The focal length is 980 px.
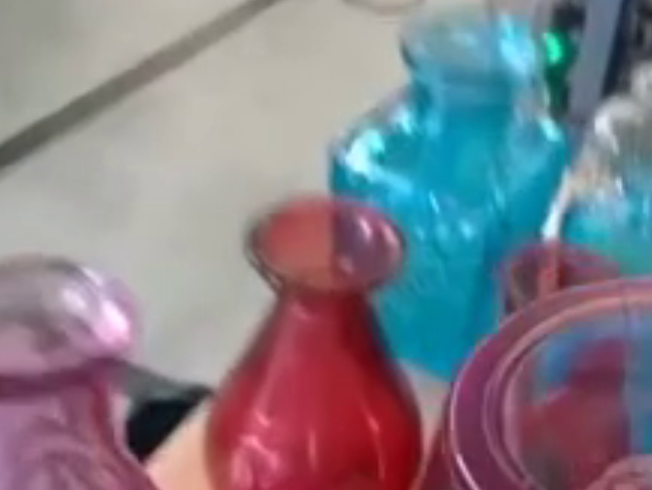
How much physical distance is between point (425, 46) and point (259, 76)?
97.57 inches

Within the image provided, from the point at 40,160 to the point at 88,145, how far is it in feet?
0.386

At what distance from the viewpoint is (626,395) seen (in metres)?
0.084

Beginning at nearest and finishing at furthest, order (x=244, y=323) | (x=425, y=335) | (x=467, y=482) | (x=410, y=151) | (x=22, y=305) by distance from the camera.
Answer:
(x=467, y=482)
(x=22, y=305)
(x=410, y=151)
(x=425, y=335)
(x=244, y=323)

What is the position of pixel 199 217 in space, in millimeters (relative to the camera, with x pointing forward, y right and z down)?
(2233, -252, -54)

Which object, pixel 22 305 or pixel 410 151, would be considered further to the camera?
pixel 410 151

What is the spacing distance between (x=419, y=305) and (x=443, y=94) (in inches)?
2.94

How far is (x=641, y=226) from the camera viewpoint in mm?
317

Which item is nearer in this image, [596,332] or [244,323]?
[596,332]

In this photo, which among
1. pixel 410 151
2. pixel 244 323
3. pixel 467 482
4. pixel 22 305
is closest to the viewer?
pixel 467 482

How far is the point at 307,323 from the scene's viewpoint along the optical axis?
0.916 feet

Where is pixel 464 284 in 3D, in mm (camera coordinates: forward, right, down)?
(331, 47, 13)

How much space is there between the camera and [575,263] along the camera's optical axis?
0.260 metres

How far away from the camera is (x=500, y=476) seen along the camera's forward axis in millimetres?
69

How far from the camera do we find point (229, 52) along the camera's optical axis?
286.4 centimetres

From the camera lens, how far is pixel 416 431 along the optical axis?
311 mm

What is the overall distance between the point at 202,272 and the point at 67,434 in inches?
74.79

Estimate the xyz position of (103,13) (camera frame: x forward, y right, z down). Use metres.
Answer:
(3.019, -0.586, -0.638)

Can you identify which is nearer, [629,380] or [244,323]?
[629,380]

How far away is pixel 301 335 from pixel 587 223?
0.366 feet

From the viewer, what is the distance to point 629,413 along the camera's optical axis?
0.279 ft

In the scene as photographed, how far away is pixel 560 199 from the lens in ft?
1.226

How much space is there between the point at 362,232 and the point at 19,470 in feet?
0.396
